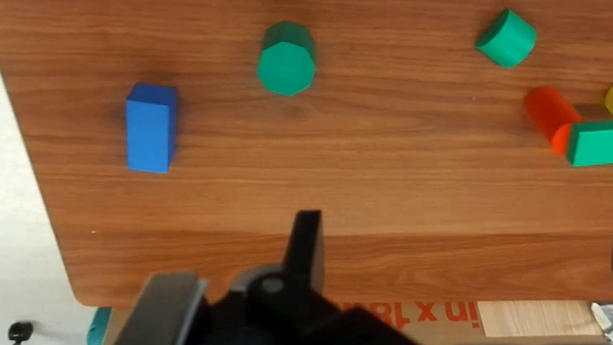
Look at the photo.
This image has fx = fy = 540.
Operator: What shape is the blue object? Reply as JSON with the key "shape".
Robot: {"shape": "rectangular block"}
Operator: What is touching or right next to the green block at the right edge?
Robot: A red-orange cylinder is right next to it.
Operator: Check whether the width of the green cylinder at (286, 71) is under 7 centimetres. True or false?
Robot: True
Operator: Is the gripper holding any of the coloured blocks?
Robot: No, none of the coloured blocks are in the gripper.
